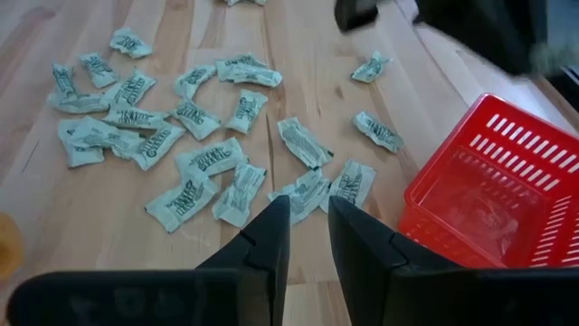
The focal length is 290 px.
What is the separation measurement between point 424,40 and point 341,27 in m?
0.271

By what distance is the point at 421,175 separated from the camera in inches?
7.96

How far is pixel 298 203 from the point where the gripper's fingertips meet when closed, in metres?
0.132

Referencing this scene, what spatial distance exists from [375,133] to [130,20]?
0.347 meters

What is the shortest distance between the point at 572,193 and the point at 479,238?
90 mm

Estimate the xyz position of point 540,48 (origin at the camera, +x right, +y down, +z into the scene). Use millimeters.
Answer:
(144, -64, 166)

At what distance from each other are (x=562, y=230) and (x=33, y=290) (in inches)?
11.92

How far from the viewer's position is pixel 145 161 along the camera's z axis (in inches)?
9.75

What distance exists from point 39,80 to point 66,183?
0.147m

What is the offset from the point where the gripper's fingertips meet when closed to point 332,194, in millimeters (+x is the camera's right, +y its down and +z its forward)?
(27, 8, 139)

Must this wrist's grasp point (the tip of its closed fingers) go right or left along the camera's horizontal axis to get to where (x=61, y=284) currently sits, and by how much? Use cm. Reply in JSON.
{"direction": "left", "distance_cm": 3.8}

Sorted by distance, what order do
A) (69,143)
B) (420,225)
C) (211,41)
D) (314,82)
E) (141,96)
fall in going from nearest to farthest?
(420,225) < (69,143) < (141,96) < (314,82) < (211,41)

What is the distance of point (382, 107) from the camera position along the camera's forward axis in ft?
1.052

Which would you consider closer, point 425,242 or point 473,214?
point 425,242

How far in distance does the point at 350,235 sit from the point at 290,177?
0.179 m

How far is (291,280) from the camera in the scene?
209 mm

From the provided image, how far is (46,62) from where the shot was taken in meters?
0.325

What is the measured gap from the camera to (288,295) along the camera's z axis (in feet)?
0.666

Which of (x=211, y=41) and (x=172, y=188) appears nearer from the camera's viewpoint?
(x=172, y=188)

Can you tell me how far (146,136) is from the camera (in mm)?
271

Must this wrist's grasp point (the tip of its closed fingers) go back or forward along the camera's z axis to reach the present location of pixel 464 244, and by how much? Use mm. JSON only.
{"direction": "forward", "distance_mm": 69}

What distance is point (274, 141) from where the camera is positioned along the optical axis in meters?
0.282

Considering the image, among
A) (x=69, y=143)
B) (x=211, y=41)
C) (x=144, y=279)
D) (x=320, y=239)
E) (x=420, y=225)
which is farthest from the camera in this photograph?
(x=211, y=41)

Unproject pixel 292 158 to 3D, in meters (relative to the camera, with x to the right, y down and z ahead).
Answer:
(0.004, -0.004, 0.272)

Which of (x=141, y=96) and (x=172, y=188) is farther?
(x=141, y=96)

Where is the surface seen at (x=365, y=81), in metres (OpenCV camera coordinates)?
(0.089, -0.094, 0.340)

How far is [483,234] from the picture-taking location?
0.237 metres
